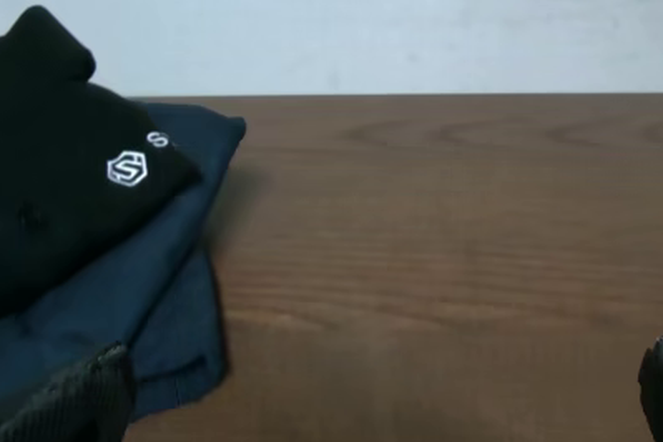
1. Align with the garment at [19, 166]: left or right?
left
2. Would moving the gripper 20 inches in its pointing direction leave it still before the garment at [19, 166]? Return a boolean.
false
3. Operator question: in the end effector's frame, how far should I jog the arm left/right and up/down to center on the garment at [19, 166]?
8.0 inches left / 2.0 inches down
